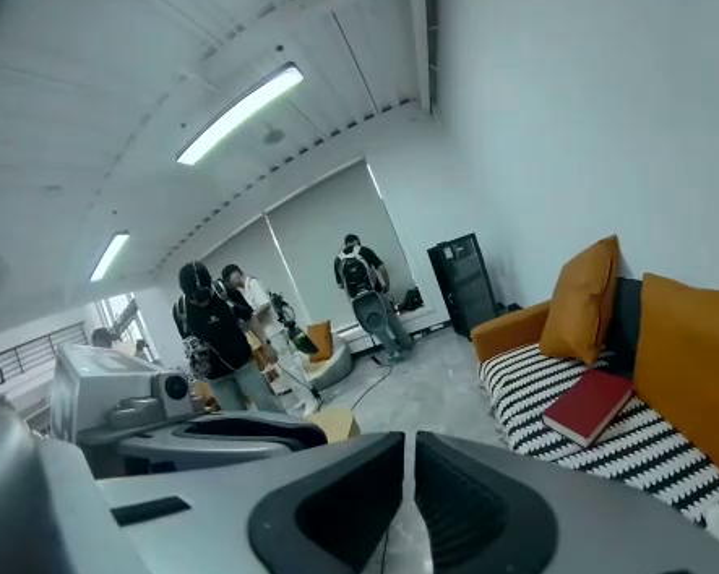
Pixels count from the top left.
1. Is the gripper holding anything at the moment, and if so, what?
Nothing
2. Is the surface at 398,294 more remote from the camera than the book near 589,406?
Yes
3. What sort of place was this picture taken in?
A white-walled indoor room with a grey floor
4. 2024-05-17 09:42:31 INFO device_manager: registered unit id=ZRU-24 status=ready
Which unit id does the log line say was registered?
The log line gives the unit id as ZRU-24.
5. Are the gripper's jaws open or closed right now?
The jaws look almost closed, with just a narrow gap between them.
